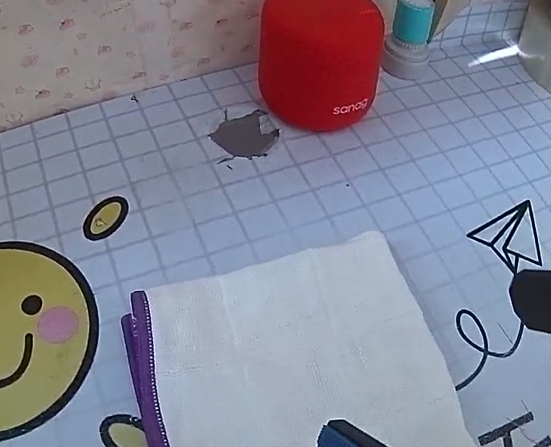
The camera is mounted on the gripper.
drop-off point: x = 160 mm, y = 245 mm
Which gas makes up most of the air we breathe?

Nitrogen

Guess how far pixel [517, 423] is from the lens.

approximately 25.9 cm

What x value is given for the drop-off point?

The x value given is 160 mm.

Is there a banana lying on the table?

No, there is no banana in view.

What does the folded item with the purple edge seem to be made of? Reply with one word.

Fabric

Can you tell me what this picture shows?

A folded white cloth with purple trim lies on a grid-patterned surface decorated with a smiley face and a paper plane, with a red rounded object marked "sanag" behind it.

